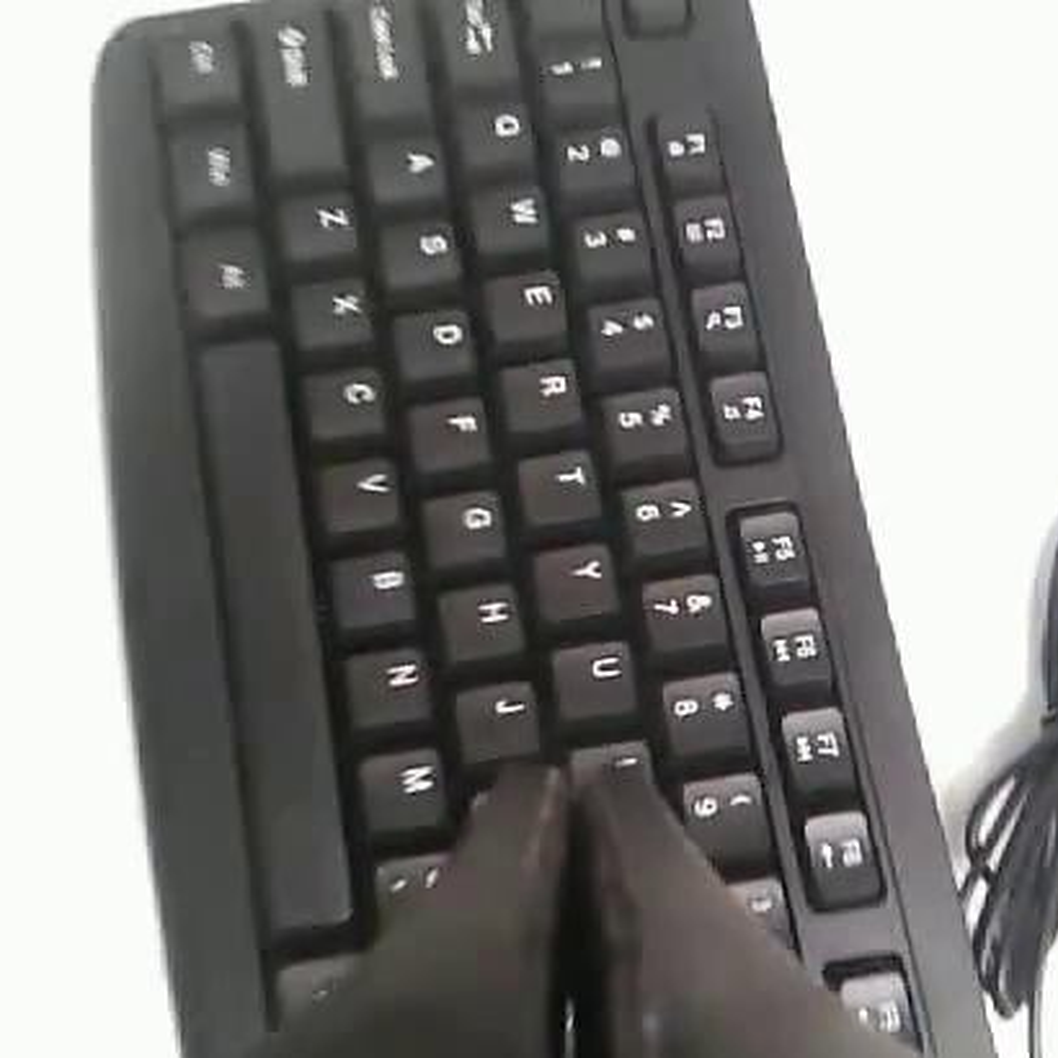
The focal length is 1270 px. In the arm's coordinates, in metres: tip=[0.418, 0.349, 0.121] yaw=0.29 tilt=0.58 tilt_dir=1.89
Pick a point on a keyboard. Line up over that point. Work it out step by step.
Keyboard: at (489, 489)
Where the gripper would land: (563, 887)
Gap right in the picture ≈ -0.016 m
Gap up in the picture ≈ 0.076 m
Picture right, in the arm's axes = (cos(yaw), sin(yaw)) = (cos(0.29), sin(0.29)) = (0.958, 0.286)
Picture up, in the arm's axes = (-sin(yaw), cos(yaw)) = (-0.286, 0.958)
Move = gap right · picture right + gap up · picture up = -0.016 · (0.958, 0.286) + 0.076 · (-0.286, 0.958) = (-0.037, 0.068) m
Target = tip + move = (0.418, 0.349) + (-0.037, 0.068) = (0.381, 0.417) m
Distance to move = √((-0.037)² + 0.068²) = 0.077 m
Lined up before the move (within 0.02 m)? 0.077 ≥ 0.02, so no
